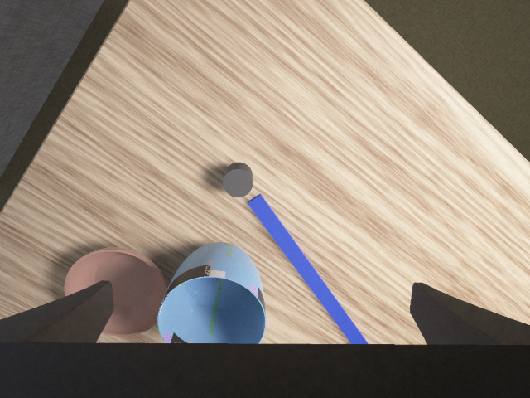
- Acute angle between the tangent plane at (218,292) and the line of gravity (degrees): 90
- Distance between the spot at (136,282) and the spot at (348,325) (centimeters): 25.6
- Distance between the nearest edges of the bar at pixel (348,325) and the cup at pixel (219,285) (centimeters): 3.3
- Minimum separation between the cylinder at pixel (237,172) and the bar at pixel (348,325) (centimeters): 1.5
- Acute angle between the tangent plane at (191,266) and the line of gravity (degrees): 2
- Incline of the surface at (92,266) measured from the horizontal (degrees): 41
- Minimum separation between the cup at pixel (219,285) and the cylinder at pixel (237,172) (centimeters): 5.7
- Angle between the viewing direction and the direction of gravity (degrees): 20
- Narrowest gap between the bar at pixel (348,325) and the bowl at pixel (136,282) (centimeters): 11.7
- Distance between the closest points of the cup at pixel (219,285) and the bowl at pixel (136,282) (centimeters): 0.7
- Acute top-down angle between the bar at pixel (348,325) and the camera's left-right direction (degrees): 56
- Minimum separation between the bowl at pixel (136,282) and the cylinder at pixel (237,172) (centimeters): 11.2
